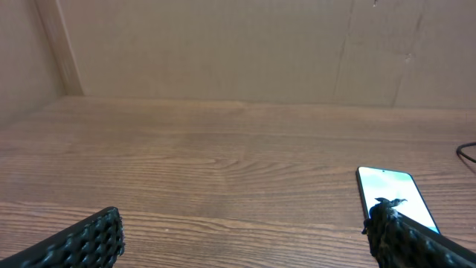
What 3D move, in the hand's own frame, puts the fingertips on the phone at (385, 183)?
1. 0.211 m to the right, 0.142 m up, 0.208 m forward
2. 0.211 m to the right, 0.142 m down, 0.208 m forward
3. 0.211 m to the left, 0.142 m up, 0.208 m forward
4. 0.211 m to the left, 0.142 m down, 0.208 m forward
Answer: 2
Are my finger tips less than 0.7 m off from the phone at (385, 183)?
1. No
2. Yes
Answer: 2
